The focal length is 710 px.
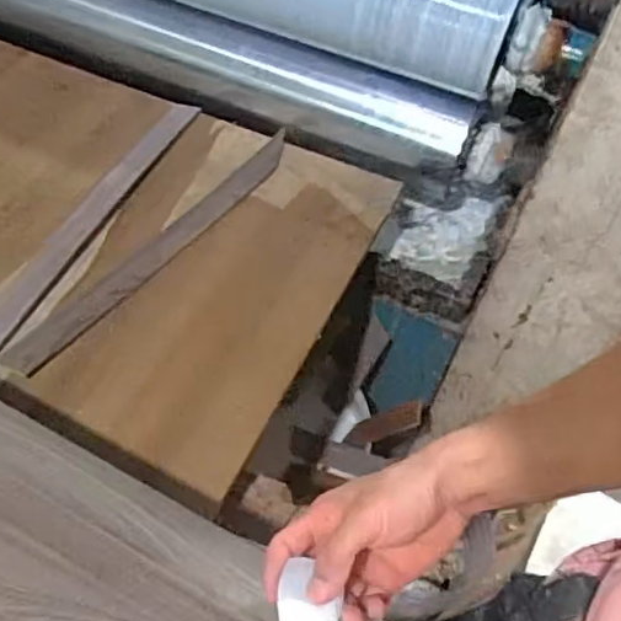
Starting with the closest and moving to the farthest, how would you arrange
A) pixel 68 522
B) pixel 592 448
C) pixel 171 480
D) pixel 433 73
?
pixel 592 448
pixel 68 522
pixel 171 480
pixel 433 73

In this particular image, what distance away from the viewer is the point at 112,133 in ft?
3.498

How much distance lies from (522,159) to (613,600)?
2.504 feet

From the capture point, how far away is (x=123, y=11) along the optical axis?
3.746 feet

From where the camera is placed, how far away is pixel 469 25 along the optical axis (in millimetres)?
910

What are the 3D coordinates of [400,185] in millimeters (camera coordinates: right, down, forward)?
(127, -181, 1029)

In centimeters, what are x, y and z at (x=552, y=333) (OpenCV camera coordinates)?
(32.2, 3.1, 97.3)

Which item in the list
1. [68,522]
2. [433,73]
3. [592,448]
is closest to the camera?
[592,448]

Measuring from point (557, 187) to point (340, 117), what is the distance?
14.55 inches

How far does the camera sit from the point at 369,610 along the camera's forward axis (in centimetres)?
47.6

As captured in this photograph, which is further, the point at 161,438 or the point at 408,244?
the point at 408,244

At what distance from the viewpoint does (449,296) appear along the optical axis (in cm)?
103.1

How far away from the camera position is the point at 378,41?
0.955 m

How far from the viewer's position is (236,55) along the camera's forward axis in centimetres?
108.8

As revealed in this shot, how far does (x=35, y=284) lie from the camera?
840 mm

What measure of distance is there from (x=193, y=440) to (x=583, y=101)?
0.533 m

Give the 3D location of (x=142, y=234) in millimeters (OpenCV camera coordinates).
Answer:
(-218, -99, 909)

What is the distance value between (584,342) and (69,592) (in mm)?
708

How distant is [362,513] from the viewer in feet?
1.500

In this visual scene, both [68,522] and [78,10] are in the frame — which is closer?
[68,522]

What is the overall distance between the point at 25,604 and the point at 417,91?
81.8 centimetres

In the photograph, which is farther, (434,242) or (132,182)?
(434,242)

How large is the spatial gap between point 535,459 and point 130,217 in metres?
0.636
